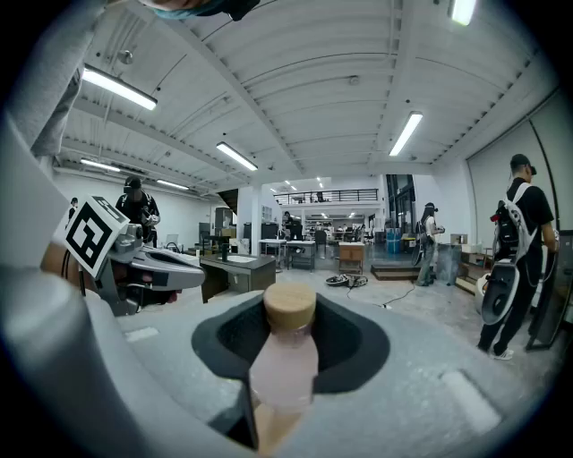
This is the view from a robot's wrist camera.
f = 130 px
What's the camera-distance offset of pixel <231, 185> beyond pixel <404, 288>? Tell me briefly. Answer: My estimate is 9.1 ft.
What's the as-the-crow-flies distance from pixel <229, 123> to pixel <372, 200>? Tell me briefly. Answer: It's about 18.2 ft.
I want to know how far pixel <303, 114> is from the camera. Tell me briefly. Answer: It's 5.9 ft away.
